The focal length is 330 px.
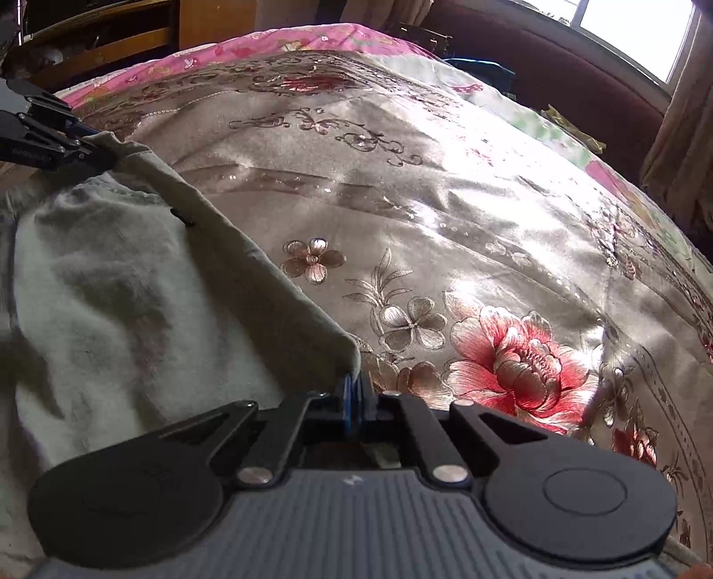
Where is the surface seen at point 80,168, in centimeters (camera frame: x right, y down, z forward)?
(-20.6, -10.0, 17.6)

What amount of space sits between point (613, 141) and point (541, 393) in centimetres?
172.0

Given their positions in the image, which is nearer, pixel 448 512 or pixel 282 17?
pixel 448 512

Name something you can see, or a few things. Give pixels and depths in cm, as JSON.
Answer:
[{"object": "grey-green pants", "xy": [133, 289], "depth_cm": 14.7}]

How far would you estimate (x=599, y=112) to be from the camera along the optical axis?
1.093 meters

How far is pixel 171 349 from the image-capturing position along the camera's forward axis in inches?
5.49

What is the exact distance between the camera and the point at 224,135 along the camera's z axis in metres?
0.282

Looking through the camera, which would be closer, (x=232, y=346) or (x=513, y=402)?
(x=232, y=346)

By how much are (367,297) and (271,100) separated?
0.303 metres

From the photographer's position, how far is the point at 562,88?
1.147 metres

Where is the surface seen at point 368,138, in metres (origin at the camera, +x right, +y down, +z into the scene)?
(0.019, -0.172, 0.329)

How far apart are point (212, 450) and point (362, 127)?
364 millimetres

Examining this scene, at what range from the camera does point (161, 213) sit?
17.6 centimetres

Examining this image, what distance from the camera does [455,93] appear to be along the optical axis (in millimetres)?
551

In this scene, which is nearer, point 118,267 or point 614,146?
point 118,267

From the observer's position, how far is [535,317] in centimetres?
21.8

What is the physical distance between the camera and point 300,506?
0.160 ft

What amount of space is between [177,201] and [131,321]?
0.078m
